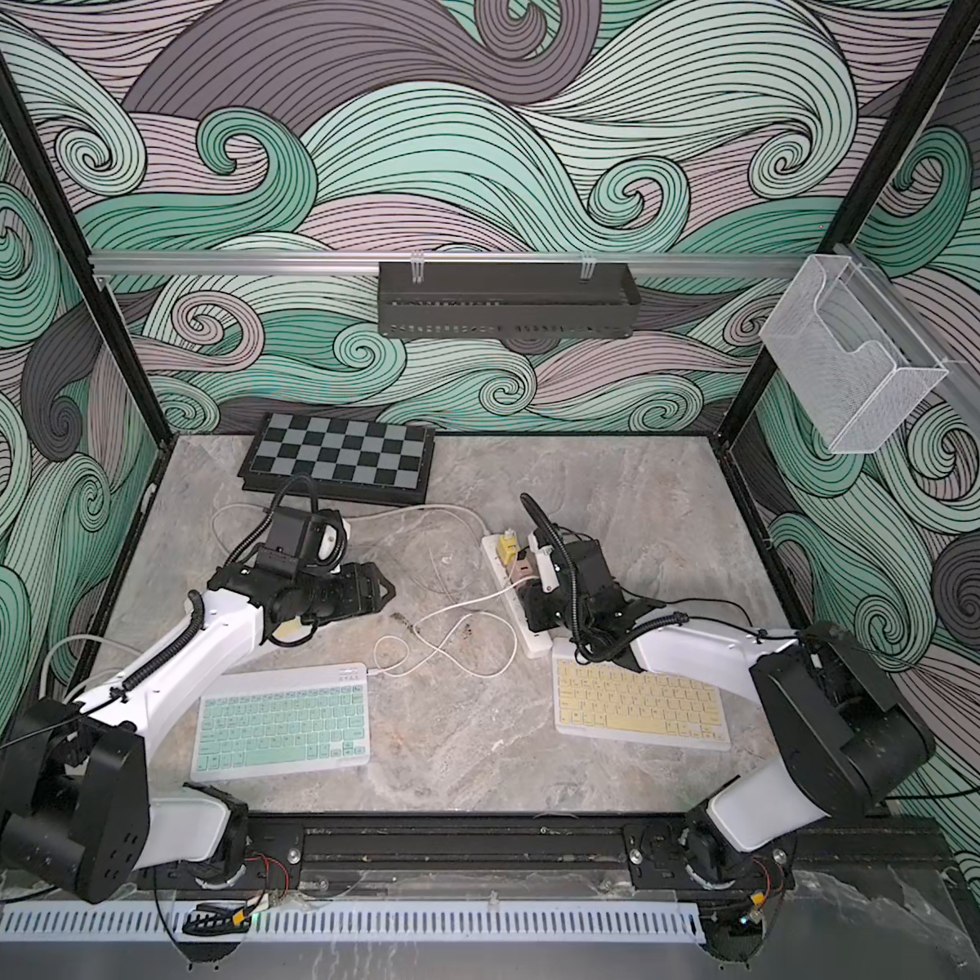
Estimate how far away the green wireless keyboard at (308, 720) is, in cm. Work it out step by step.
Edges: (245, 725), (370, 715)
Real size ≈ 18.0 cm
Apparent size = sqrt((370 - 245)^2 + (725 - 715)^2) = 125 px
Focal length ≈ 590 px
Distance from the camera = focal length * real size / apparent size = 590 * 18.0 / 125 = 85.0 cm
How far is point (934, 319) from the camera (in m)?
0.78
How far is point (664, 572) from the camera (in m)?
1.03
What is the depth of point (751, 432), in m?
1.20
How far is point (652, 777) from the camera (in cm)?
81.6
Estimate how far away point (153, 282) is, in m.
1.02
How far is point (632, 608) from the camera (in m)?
0.70
